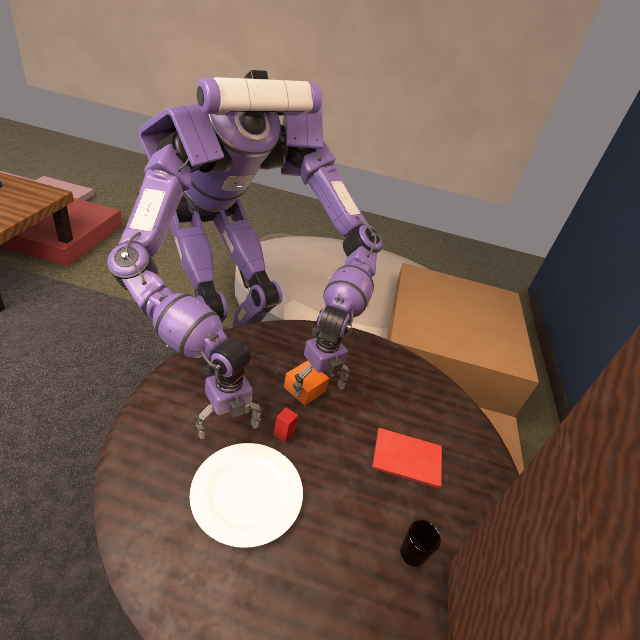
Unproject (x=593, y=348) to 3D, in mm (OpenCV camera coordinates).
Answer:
(1200, 125, 1993)

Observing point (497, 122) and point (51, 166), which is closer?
point (51, 166)

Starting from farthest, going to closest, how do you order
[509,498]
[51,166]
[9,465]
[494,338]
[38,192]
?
[51,166] → [38,192] → [494,338] → [9,465] → [509,498]

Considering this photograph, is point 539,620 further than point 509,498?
No

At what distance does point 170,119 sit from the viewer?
1194mm

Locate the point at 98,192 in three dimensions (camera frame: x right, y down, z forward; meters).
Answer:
(-1.467, -0.845, 3.010)

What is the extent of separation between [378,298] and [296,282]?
1.338ft

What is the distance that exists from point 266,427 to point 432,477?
45.2 cm

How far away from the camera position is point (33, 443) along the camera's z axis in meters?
1.560

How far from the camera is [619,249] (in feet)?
6.576

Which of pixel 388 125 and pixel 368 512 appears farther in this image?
pixel 388 125

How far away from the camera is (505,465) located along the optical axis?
1.255 m

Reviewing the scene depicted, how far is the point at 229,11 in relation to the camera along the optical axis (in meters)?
3.651

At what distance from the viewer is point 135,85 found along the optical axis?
13.672 feet

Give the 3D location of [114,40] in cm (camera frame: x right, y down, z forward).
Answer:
(-179.8, -244.5, 397.5)

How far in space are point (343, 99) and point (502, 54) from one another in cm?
125.8

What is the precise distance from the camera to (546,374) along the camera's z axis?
92.02 inches

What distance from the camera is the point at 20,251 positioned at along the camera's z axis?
235.0 cm

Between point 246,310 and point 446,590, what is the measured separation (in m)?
1.157

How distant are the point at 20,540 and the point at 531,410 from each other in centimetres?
203.1

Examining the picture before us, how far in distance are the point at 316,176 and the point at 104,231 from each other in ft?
5.563

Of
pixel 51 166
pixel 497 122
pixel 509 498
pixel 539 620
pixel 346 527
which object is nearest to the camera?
pixel 539 620

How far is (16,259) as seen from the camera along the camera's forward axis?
7.639 ft
